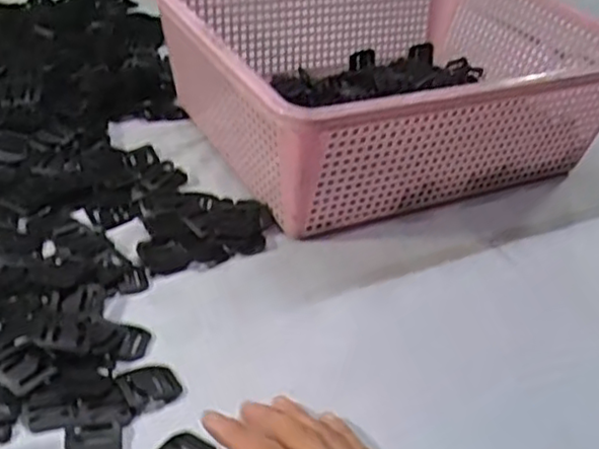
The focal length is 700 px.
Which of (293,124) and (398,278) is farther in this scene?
(398,278)

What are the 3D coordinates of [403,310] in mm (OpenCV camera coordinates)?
(75, 62, 499)

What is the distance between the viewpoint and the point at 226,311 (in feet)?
1.60

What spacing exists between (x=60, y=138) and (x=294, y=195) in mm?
227

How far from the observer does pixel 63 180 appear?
571 millimetres

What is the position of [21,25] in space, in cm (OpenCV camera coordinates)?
(-30.0, -21.3, 78.3)

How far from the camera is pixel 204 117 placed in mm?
695

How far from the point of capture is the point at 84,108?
2.172ft

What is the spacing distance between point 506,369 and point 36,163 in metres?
0.40

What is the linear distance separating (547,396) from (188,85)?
1.452 feet

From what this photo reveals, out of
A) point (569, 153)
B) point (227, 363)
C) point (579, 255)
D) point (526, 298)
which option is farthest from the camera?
point (569, 153)

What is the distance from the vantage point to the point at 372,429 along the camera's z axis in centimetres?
40.9

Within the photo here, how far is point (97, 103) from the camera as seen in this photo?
67.5 centimetres

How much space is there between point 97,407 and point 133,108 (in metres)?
0.37

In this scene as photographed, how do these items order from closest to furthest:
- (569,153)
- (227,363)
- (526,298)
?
(227,363) → (526,298) → (569,153)

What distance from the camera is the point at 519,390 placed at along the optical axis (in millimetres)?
435

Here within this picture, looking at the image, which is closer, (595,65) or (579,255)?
(579,255)

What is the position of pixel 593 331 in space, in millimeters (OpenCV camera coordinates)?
(204, 75, 483)

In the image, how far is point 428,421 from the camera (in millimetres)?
411

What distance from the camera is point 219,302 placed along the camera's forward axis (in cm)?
49.3

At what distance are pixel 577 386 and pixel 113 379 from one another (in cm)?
28.9

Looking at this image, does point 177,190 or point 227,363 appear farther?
point 177,190

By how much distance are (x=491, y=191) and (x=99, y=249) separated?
0.35m
